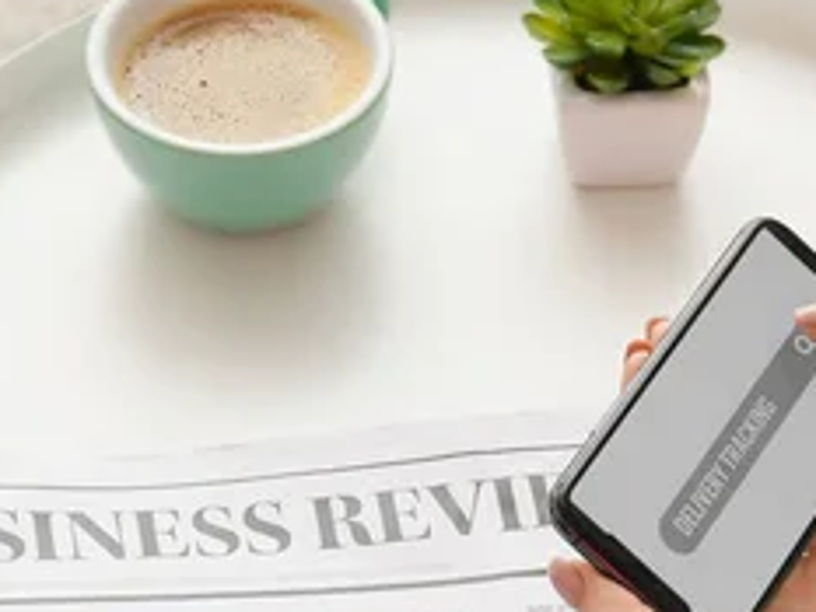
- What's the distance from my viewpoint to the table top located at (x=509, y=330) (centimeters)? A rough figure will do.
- I'd say 152 centimeters.
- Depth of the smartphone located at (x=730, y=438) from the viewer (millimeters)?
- About 1394 millimeters.
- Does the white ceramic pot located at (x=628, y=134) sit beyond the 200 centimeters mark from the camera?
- No
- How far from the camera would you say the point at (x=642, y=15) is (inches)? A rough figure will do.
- It's 60 inches away.
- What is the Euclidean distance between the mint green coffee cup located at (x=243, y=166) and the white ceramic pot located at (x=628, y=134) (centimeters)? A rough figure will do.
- They're about 14 centimeters apart.
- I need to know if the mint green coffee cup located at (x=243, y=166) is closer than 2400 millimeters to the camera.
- Yes
